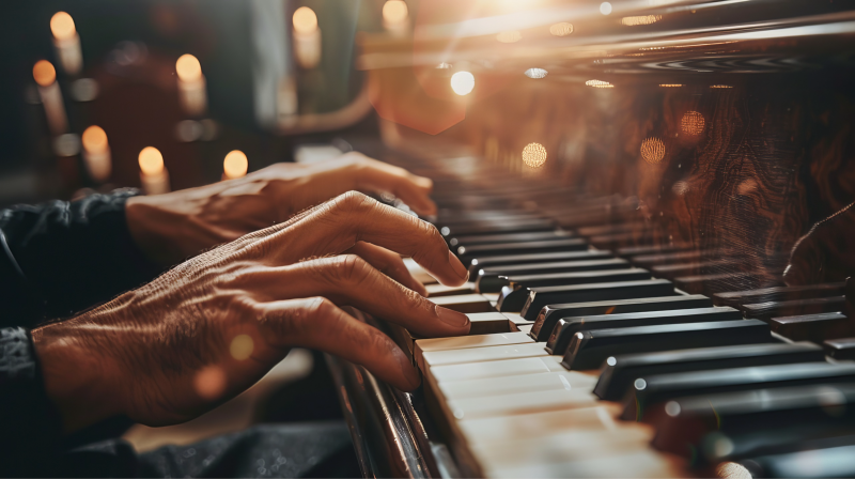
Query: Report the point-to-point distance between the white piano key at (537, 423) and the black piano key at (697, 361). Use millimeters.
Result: 69
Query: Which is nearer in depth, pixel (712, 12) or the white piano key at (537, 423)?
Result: white piano key at (537, 423)
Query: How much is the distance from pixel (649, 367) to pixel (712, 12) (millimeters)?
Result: 174
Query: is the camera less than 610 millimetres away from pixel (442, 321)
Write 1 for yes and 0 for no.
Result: 1
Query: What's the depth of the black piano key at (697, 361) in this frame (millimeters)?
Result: 258
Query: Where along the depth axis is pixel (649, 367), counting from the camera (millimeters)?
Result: 255
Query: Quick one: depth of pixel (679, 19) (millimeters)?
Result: 340
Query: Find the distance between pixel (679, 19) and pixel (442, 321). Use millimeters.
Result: 191
